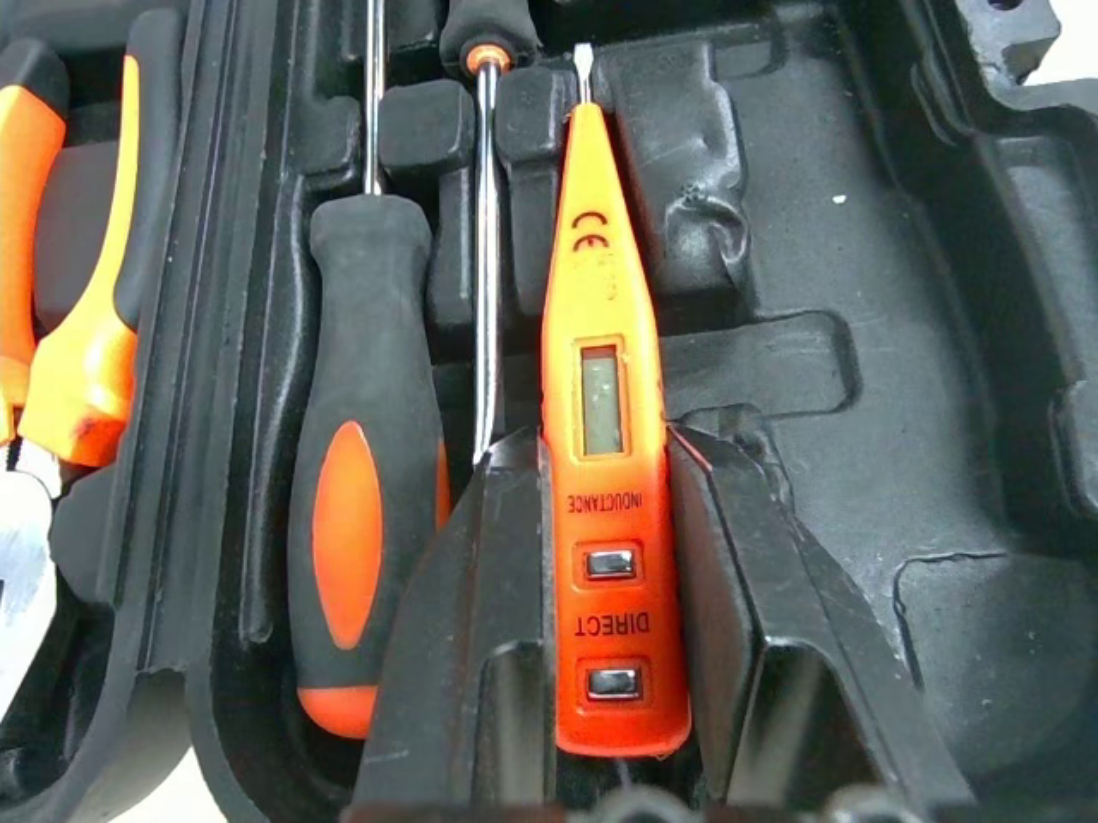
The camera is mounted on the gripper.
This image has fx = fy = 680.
Comparing the orange-handled pliers at (83, 364) and the slim orange tester screwdriver at (603, 414), the smaller distance from the camera belongs to the slim orange tester screwdriver.
The estimated width of the slim orange tester screwdriver at (603, 414) is 16 mm.
